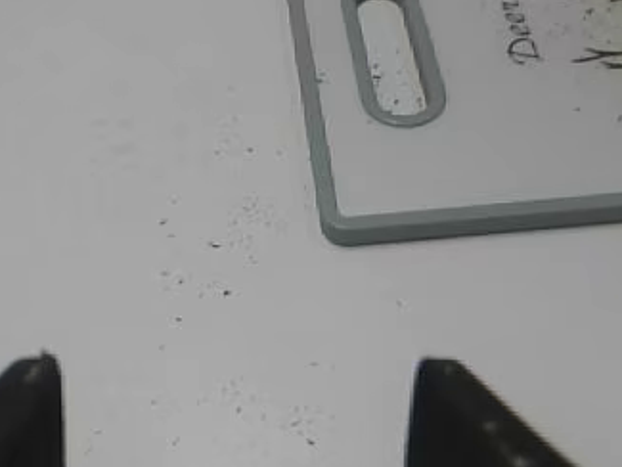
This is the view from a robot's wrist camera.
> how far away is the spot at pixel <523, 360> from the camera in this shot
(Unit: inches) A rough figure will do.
15 in
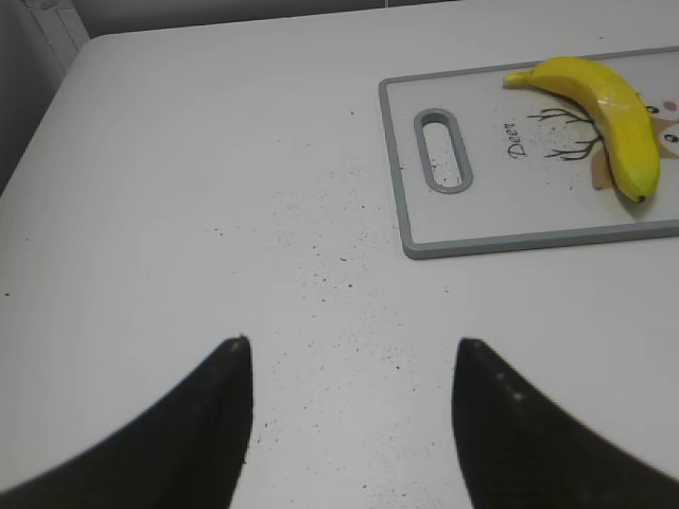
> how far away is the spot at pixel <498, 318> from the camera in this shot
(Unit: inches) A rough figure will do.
14 in
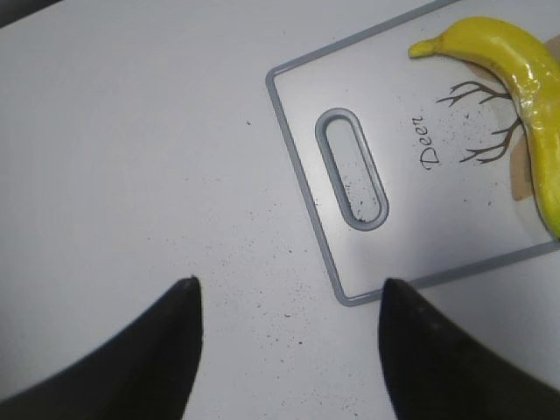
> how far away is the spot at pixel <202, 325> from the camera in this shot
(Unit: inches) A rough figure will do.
5 in
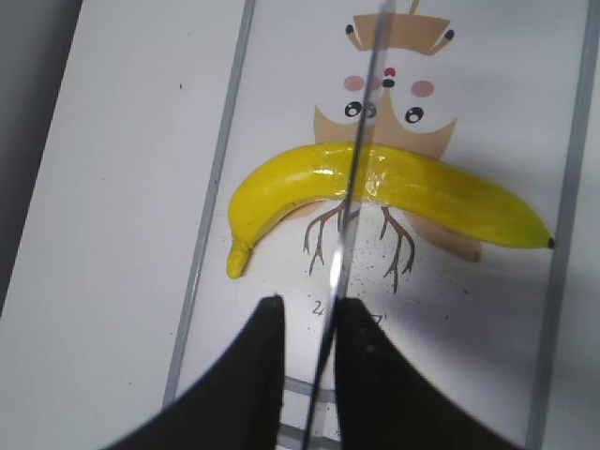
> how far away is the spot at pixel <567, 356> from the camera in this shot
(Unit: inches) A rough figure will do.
10 in
